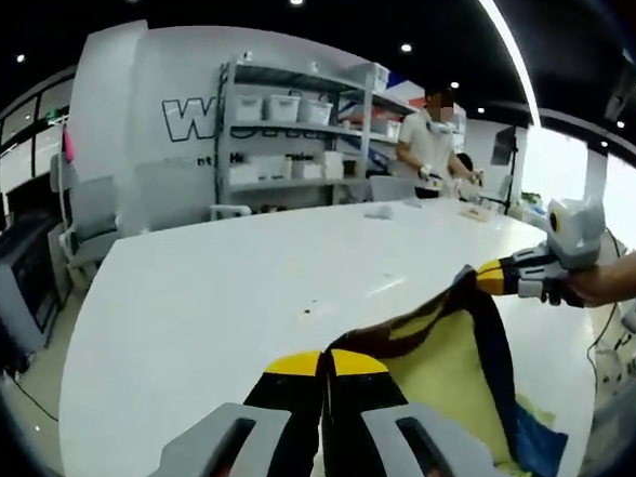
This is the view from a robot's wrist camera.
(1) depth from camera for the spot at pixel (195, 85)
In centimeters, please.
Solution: 172.5 centimeters
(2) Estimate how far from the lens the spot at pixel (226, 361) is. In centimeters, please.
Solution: 26.7 centimeters
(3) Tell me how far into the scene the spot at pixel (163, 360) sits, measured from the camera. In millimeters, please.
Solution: 242 millimeters
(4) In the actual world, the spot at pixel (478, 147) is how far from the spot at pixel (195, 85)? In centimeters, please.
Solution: 564.2 centimeters
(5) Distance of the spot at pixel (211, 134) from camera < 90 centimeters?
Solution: no
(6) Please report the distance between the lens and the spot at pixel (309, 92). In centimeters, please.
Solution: 246.5 centimeters
